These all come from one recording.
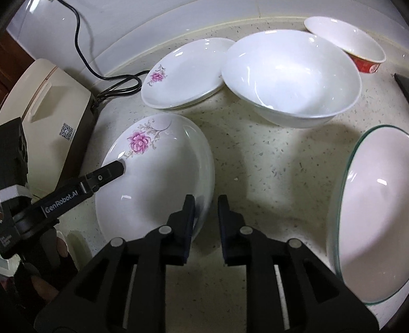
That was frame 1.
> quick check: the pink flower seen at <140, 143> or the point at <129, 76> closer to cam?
The pink flower seen at <140, 143>
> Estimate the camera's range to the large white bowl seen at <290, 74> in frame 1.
128 millimeters
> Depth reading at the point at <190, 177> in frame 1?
149 millimeters
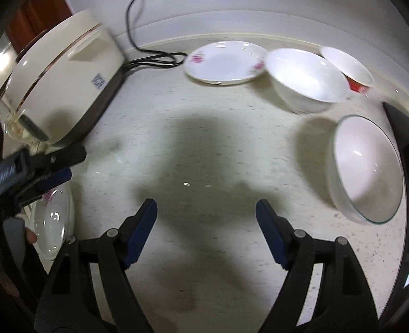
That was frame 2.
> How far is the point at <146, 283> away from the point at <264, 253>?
125 millimeters
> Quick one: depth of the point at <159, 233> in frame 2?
153 millimeters
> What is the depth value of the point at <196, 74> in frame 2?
235 millimeters
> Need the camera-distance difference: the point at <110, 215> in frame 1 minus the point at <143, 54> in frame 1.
-89 millimeters
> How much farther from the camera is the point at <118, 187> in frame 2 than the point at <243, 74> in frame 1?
71 millimeters
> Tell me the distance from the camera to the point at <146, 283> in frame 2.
131 millimeters
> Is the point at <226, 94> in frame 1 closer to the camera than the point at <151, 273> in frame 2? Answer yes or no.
No
